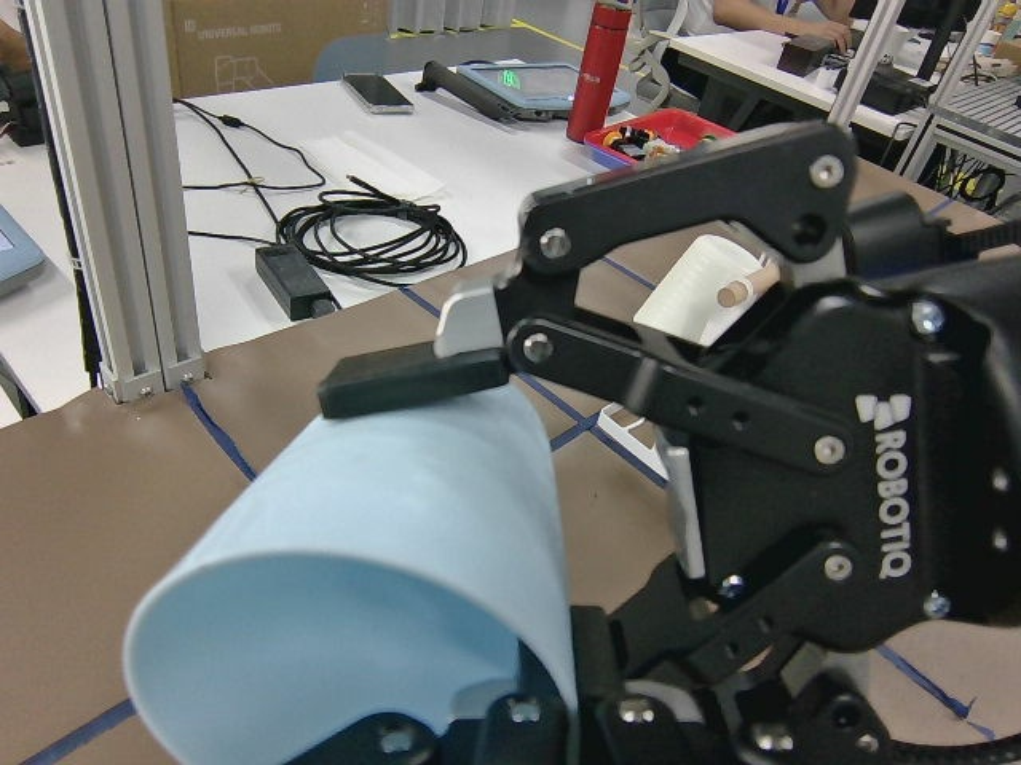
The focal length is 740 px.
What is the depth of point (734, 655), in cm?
15.3
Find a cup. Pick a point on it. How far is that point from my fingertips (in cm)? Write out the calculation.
Where the fingertips would meet: at (571, 650), depth ≈ 16.0 cm
Cup: at (385, 544), depth ≈ 11.8 cm
Ahead = object depth − fingertip depth = 11.8 − 16.0 = -4.2 cm
Right of the fingertips ≈ -3.3 cm
Down from the fingertips ≈ -3.2 cm
Straight-line distance = √(ahead² + right² + down²) = √((-4.2)² + (-3.3)² + (-3.2)²) = 6.2 cm
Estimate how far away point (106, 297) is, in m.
0.474
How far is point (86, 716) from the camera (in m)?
0.372
